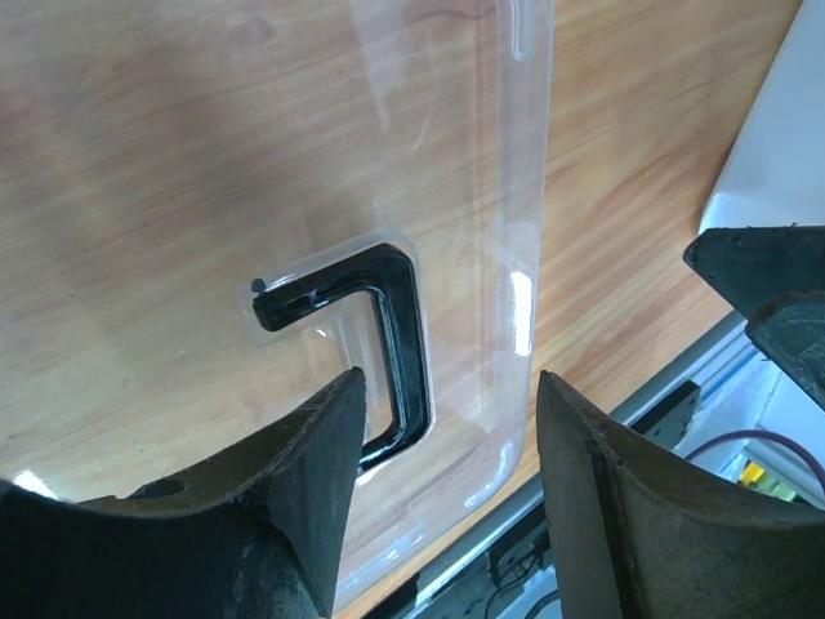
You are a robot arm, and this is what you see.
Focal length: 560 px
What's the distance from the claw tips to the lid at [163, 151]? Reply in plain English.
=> The gap between the jaw tips and the lid at [163, 151] is about 0.09 m.
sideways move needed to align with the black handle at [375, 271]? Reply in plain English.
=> The horizontal offset in the image from the tool tip to the black handle at [375, 271] is 0.02 m to the left.
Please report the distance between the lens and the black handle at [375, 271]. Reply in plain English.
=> The black handle at [375, 271] lies at roughly 0.14 m from the camera.
